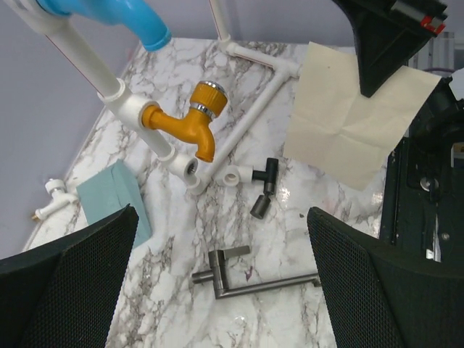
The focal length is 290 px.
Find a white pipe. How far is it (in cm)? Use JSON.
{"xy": [68, 41], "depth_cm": 23.1}
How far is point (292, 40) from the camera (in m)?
0.777
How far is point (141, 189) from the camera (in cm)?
63.9
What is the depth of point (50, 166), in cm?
66.5
